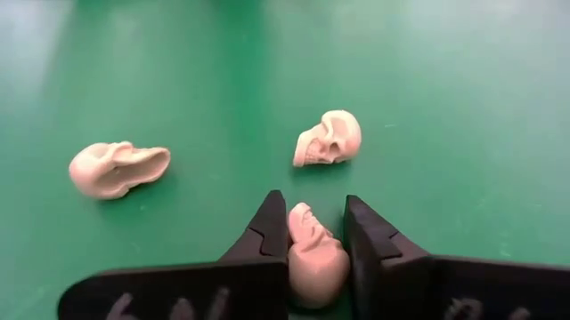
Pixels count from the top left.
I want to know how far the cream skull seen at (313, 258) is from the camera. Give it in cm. 7.8 cm
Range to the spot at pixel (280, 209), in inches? 3.5 in
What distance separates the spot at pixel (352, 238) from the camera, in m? 0.079 m
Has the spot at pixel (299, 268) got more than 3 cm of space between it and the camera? yes
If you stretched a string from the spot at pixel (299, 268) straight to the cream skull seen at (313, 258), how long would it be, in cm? 0.5 cm
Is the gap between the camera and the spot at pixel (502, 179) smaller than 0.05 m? no
